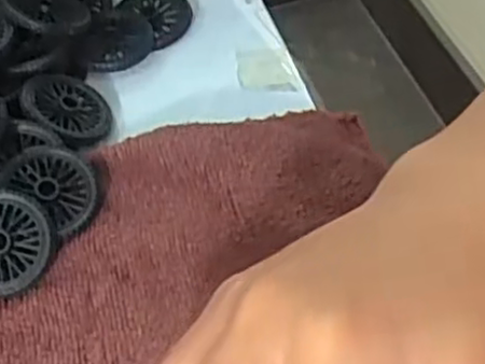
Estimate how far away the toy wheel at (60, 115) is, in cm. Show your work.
Endpoints: (26, 81), (110, 136)
True size: about 4.1 cm
Apparent size = sqrt((110 - 26)^2 + (136 - 81)^2) = 100 px
Focal length: about 750 px
Distance = focal length * true size / apparent size = 750 * 4.1 / 100 = 30.7 cm
